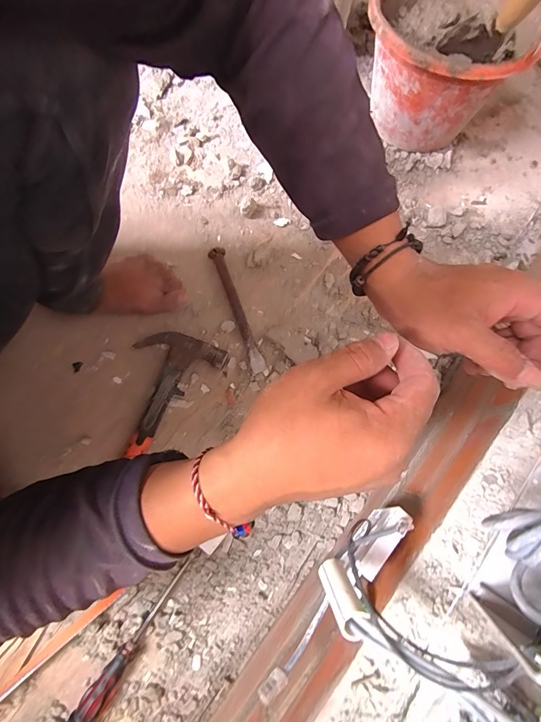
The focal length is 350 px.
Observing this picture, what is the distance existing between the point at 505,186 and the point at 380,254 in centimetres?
55.4

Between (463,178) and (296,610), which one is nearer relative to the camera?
(296,610)

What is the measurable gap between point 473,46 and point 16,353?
763 millimetres

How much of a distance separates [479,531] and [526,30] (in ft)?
2.245

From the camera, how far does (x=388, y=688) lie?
0.265 meters

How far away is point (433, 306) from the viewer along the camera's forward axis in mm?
223

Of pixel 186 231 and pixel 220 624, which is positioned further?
pixel 186 231

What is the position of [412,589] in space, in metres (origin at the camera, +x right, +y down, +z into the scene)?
(0.114, 0.183, 0.284)

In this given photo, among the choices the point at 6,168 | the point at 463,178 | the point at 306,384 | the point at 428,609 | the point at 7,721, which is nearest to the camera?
the point at 306,384

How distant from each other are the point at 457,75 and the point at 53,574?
667 millimetres

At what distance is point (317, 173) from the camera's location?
0.804 ft

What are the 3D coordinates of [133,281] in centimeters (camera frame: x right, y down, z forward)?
(-20.3, -11.7, 52.6)

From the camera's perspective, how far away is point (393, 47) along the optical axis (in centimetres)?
46.7

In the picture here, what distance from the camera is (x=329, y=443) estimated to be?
172 mm

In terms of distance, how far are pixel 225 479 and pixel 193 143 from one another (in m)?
0.628

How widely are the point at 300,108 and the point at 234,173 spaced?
1.363ft

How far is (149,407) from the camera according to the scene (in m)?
0.503

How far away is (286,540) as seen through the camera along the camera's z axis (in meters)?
0.472

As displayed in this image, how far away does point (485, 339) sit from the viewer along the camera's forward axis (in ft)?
0.704

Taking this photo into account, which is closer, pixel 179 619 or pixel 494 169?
pixel 179 619

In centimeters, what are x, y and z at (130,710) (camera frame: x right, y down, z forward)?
(-16.6, 41.6, 42.2)

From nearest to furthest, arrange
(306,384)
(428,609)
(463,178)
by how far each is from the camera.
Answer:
1. (306,384)
2. (428,609)
3. (463,178)

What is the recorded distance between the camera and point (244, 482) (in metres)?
0.182
